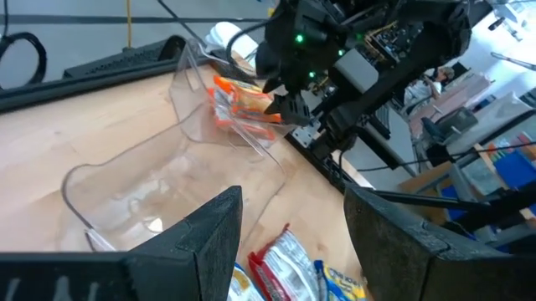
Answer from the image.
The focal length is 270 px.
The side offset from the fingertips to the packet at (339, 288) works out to 9.7 cm right.
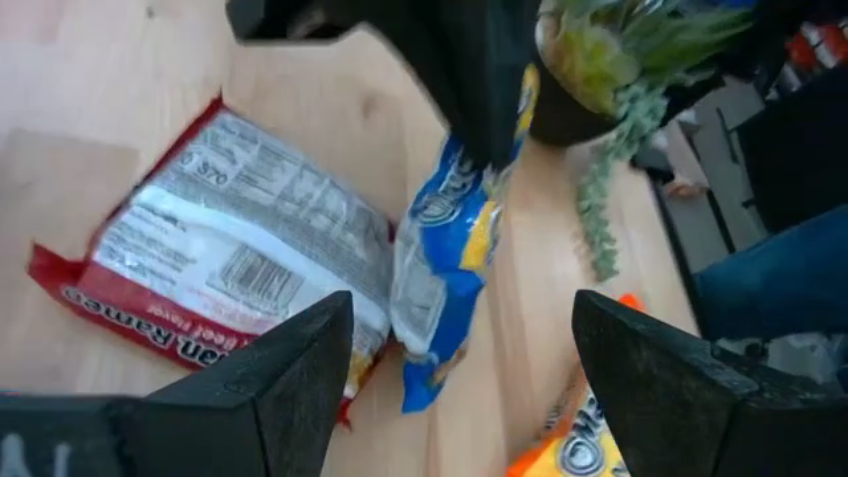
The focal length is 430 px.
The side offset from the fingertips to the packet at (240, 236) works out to 8.6 cm left.
